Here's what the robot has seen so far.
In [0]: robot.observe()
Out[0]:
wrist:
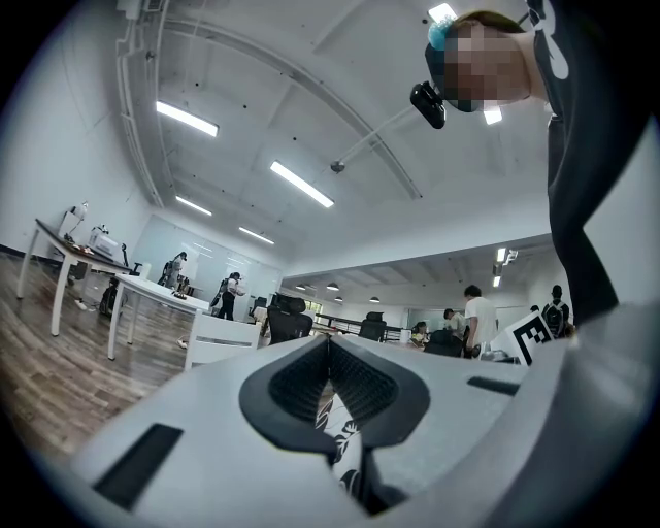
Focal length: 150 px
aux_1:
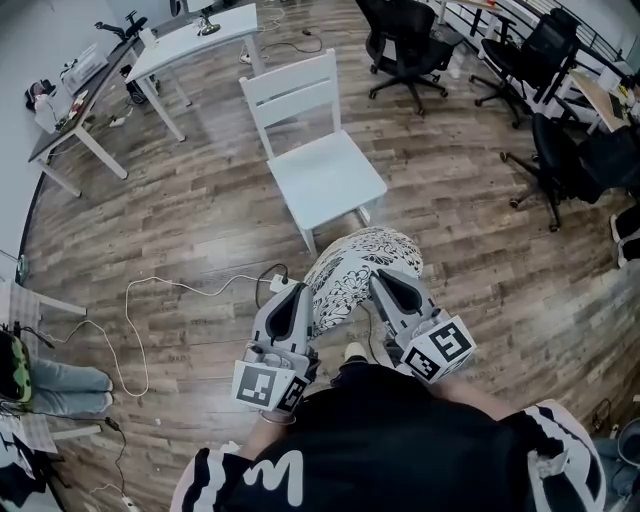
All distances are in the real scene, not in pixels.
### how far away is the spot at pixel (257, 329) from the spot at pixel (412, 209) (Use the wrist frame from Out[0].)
roughly 3.16 m

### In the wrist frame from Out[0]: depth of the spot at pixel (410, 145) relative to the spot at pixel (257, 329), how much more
roughly 1.09 m

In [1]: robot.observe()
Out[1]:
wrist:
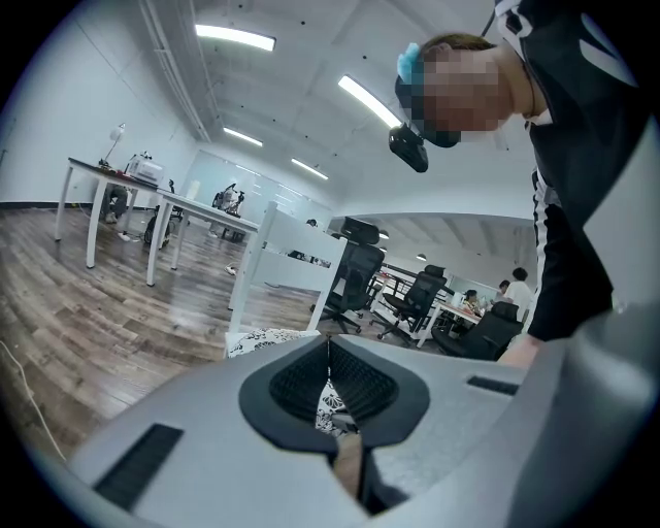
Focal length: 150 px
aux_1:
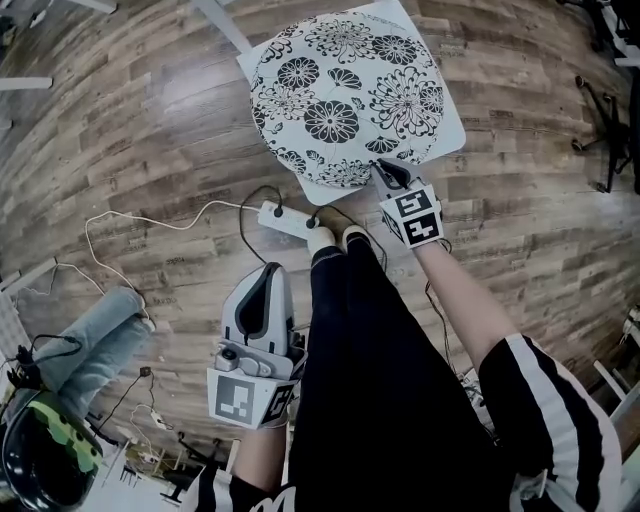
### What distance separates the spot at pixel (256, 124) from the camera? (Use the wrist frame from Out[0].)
roughly 2.06 m

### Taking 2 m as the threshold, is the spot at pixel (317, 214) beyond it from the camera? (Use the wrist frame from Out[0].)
yes

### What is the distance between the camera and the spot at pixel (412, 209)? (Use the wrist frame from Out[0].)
roughly 2.75 m

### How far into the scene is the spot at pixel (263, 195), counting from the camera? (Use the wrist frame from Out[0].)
roughly 3.97 m

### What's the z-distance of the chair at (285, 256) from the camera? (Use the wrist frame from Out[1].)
roughly 0.51 m

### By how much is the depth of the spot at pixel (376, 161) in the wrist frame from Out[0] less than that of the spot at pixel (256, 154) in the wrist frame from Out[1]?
1.80 m

